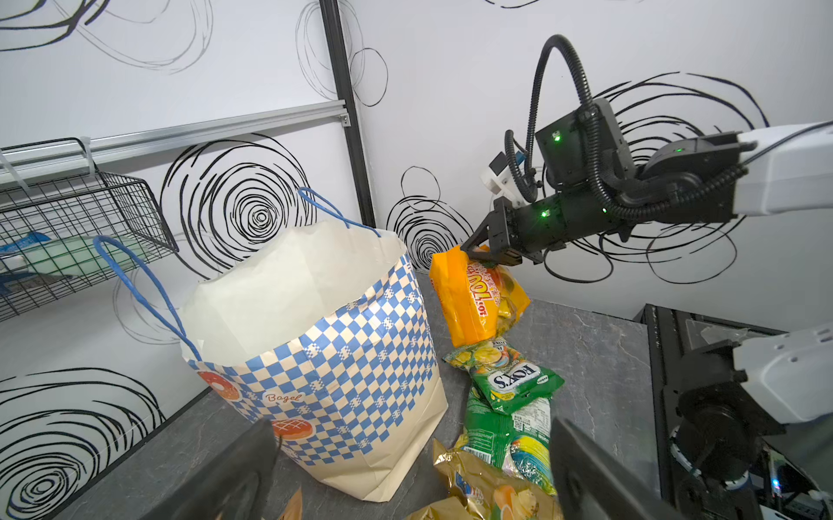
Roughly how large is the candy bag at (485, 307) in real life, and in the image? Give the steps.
Actual size ≈ 10.2 cm
Edge pixels: (469, 259), (495, 335)
Size in pixels = √((495 − 469)² + (335 − 259)²) = 80 px
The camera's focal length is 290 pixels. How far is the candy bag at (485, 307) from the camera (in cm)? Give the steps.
Distance = focal length × actual size ÷ size in pixels = 290 × 10.2 ÷ 80 = 37.0 cm
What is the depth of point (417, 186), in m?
0.785
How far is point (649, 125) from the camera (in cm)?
48.6
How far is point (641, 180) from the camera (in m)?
0.263
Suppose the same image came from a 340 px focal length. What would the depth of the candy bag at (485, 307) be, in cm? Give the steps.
Distance = focal length × actual size ÷ size in pixels = 340 × 10.2 ÷ 80 = 43.3 cm
